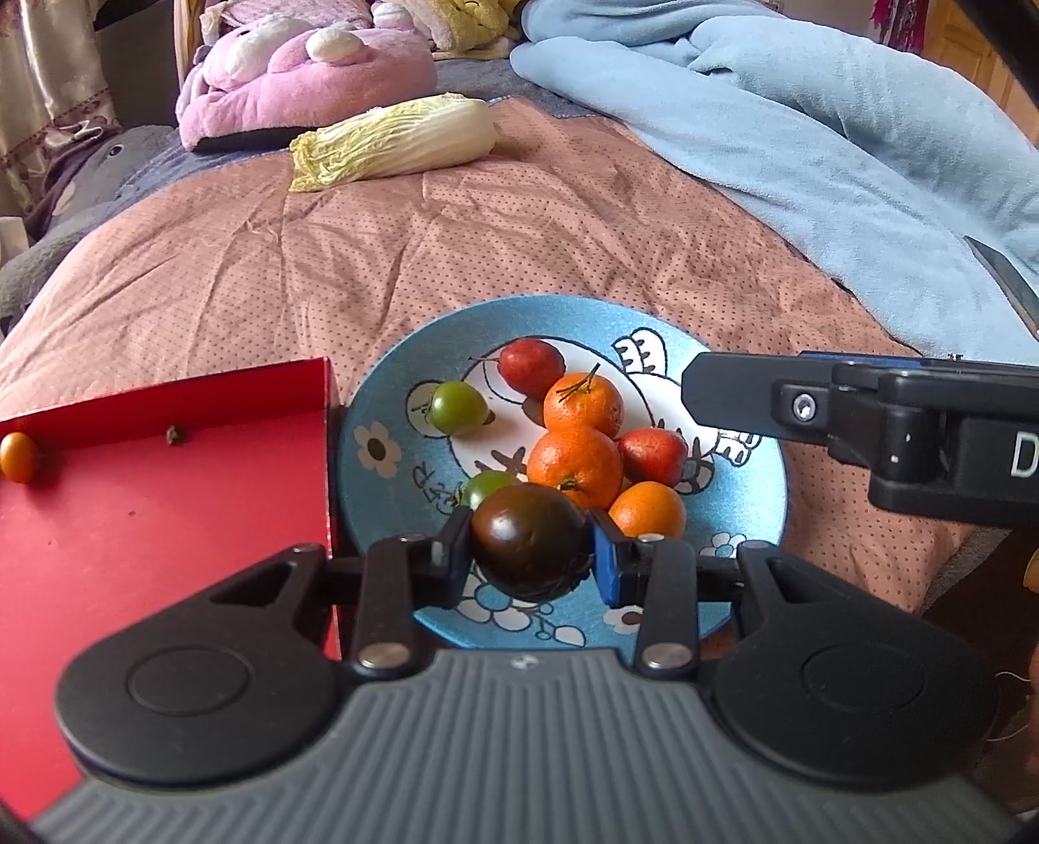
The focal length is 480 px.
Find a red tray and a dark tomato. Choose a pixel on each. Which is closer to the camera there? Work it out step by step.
Red tray: pixel (163, 520), depth ~ 17.9 cm
Dark tomato: pixel (530, 543), depth ~ 11.8 cm
Comparison: 11.8 < 17.9
Closer to the camera: dark tomato
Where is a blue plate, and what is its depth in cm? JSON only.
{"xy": [384, 390], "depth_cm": 22.9}
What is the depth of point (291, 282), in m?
0.307
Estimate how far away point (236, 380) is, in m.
0.209
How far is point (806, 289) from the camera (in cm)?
34.6
